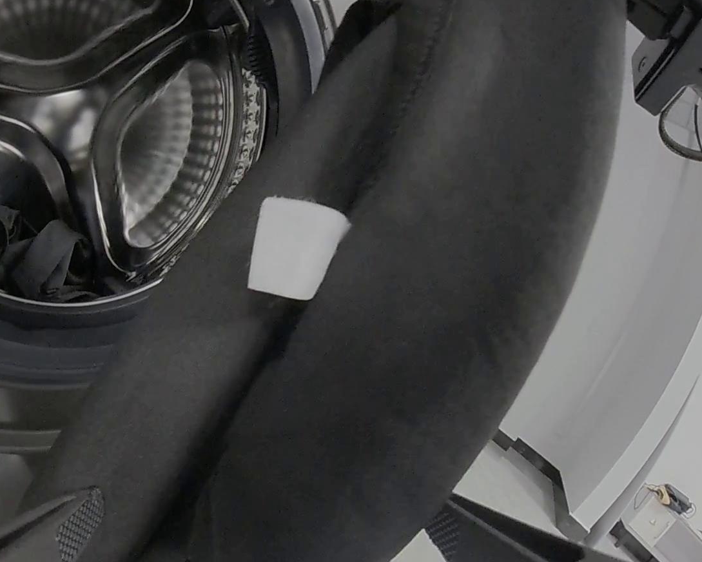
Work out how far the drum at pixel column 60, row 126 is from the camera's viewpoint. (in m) I'd estimate 0.285 m.
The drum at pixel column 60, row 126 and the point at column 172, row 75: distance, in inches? Looks like 6.7 in.
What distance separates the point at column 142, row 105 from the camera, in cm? Roughly 36.2 cm.
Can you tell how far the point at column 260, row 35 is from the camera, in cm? That's 21.7 cm.
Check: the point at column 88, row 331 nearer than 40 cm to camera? yep
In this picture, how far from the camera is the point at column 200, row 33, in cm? 38.1 cm, roughly.
